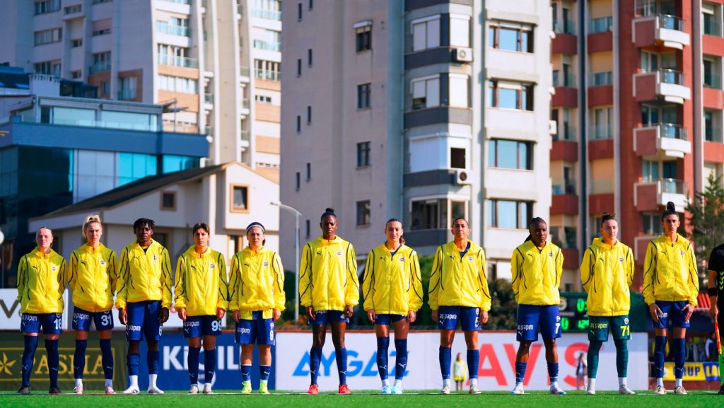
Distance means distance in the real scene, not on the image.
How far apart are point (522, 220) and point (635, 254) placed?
7.99m

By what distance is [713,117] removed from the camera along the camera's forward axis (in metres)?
78.0

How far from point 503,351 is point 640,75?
119 feet

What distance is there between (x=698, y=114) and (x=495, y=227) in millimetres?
15269

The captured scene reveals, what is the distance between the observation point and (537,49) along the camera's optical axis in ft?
233

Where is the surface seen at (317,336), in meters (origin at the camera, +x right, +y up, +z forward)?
(-0.66, -1.94, 20.31)

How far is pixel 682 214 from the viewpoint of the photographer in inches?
3002

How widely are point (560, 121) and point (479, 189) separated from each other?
39.2ft

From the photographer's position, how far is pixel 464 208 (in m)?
68.9

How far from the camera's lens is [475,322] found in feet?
66.6

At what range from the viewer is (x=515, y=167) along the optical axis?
70.8m

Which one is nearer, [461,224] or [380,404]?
[380,404]

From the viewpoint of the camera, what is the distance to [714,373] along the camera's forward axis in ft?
166

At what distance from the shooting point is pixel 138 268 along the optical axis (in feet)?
66.8

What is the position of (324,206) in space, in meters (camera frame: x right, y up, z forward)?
(-1.99, -0.11, 74.31)

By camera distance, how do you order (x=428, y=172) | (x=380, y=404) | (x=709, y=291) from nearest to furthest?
1. (x=380, y=404)
2. (x=709, y=291)
3. (x=428, y=172)

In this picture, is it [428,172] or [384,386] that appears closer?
[384,386]

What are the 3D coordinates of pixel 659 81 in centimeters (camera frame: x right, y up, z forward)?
(1618, 665, 7531)

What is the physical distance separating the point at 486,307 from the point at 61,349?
17977 mm

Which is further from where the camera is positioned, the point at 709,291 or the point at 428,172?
the point at 428,172

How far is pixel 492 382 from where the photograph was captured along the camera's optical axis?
42500mm

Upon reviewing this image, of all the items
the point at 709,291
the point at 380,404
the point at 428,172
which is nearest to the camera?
the point at 380,404

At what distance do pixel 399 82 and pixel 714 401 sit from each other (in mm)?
54728
